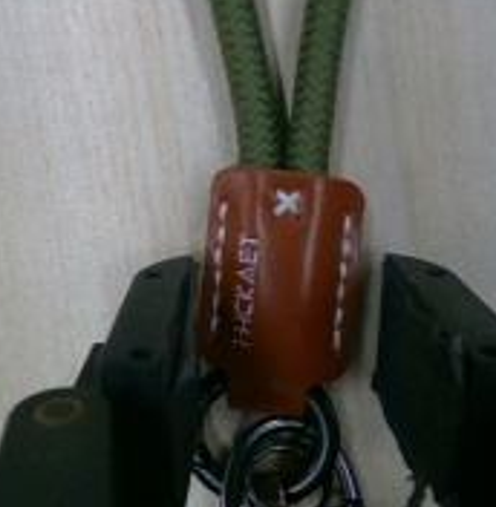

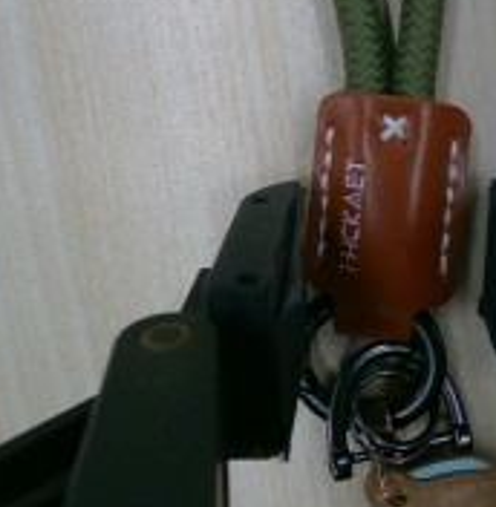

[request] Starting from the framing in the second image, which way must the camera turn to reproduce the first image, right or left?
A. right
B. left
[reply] A
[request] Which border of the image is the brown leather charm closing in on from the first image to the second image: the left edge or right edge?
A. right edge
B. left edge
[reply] A
